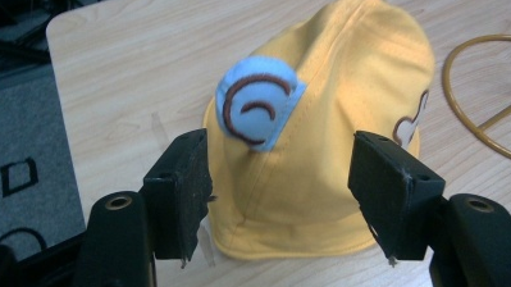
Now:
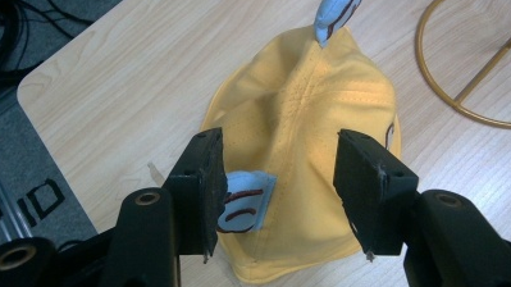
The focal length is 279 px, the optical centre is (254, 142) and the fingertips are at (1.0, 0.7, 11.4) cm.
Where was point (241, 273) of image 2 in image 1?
[221, 238]
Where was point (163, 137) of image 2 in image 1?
[176, 93]
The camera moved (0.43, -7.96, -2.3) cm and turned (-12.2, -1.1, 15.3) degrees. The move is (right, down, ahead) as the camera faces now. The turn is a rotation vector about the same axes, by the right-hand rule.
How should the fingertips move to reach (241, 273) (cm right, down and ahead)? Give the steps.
Match in image 1: (221, 238)
Lens distortion: small
With the camera's turn undone = (221, 238) rotated by (12.2, 1.1, -15.3) degrees = (245, 180)
Parallax in y = 180 − 273 = -93 px
Pixels from centre = 180 − 142 = 38 px
Depth = (focal length × move down − pixels from centre × move ahead) / parallax = (279 × (-7.96) − 38 × (-2.3)) / (-93) = (-2220.84 − (-87.4)) / (-93) = -2133.44 / (-93) = 22.9 cm
Right of the camera = (x − centre x) × depth / focal length = (241 − 254) × 22.9 / 279 = -1.1 cm
Down from the camera = (y − centre y) × depth / focal length = (273 − 142) × 22.9 / 279 = 10.8 cm
From the fingertips = (right, down, depth) − fingertips = (-1.1, 10.8, 22.9) − (1.0, 0.7, 11.4) = (-2.1, 10.1, 11.5) cm
Between the fingers? no
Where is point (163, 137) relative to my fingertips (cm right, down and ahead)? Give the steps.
Match in image 1: (176, 93)
Lens distortion: small
With the camera's turn undone = (176, 93) rotated by (12.2, 1.1, -15.3) degrees = (159, 53)
Parallax in y = 53 − 137 = -84 px
Pixels from centre = 53 − 142 = -89 px
Depth = (focal length × move down − pixels from centre × move ahead) / parallax = (279 × (-7.96) − (-89) × (-2.3)) / (-84) = (-2220.84 − 204.7) / (-84) = -2425.54 / (-84) = 28.9 cm
Right of the camera = (x − centre x) × depth / focal length = (163 − 254) × 28.9 / 279 = -9.4 cm
Down from the camera = (y − centre y) × depth / focal length = (137 − 142) × 28.9 / 279 = -0.5 cm
From the fingertips = (right, down, depth) − fingertips = (-9.4, -0.5, 28.9) − (1.0, 0.7, 11.4) = (-10.4, -1.2, 17.5) cm
Between the fingers? no
